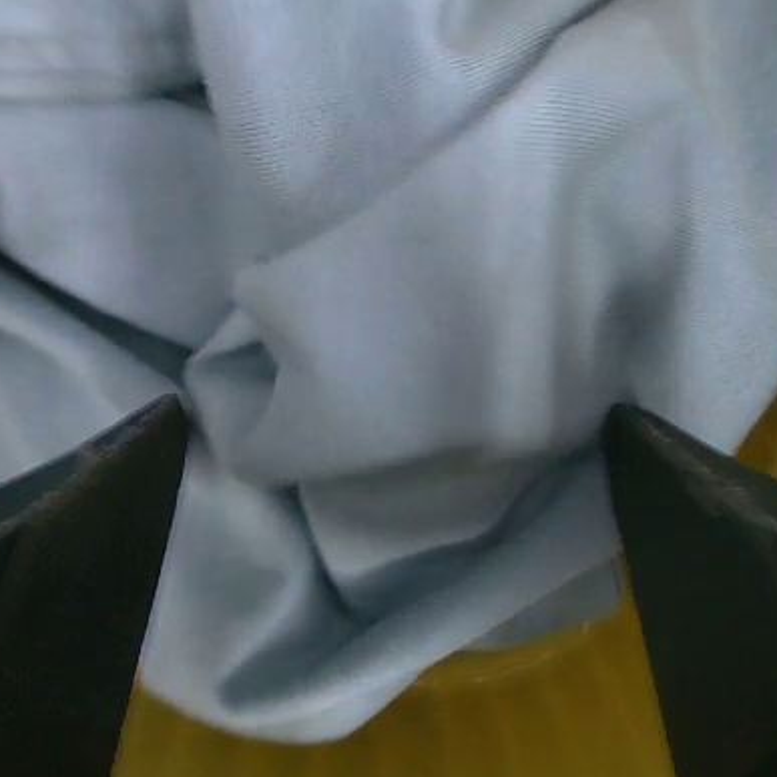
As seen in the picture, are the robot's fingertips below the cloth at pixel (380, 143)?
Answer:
Yes
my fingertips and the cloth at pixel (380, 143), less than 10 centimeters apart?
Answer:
Yes
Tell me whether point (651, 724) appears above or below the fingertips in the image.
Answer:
Below
